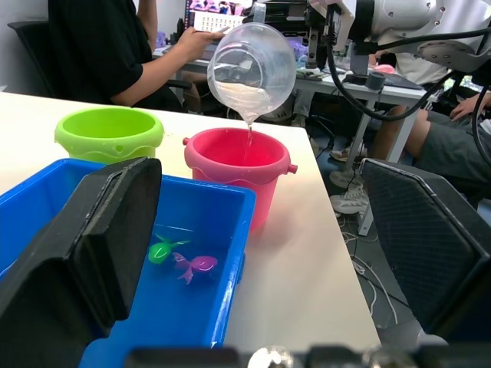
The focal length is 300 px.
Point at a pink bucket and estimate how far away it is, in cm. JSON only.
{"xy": [238, 160], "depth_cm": 40.5}
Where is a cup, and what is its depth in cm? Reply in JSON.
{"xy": [252, 70], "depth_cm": 34.1}
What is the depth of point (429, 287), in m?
0.07
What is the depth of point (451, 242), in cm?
6.1
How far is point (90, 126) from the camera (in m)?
0.38
